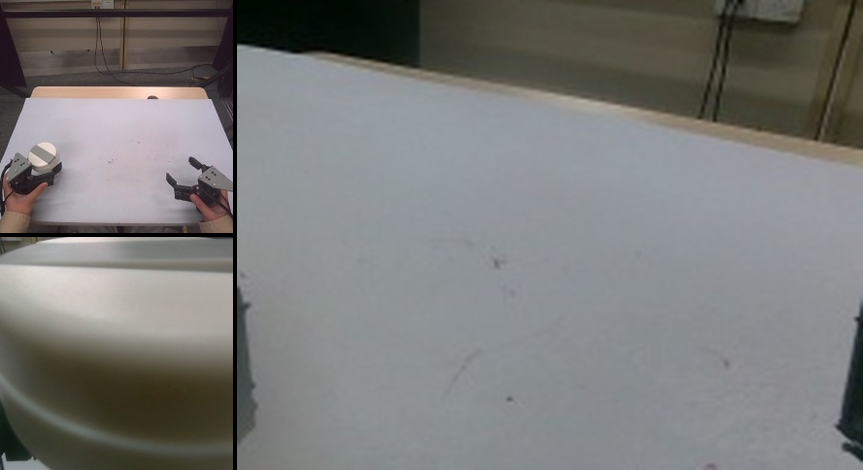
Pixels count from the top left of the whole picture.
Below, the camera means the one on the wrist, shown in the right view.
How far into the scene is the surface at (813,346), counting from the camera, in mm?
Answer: The camera is 248 millimetres from the surface at (813,346).
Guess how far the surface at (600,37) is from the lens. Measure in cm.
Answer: Maybe 155.9 centimetres.
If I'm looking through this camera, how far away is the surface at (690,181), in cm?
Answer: Roughly 38.4 centimetres.
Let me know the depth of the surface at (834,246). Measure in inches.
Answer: Estimated at 12.7 inches.
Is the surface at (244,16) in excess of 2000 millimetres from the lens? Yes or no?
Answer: no
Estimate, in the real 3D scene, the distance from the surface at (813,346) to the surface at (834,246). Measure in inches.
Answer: Around 3.6 inches.
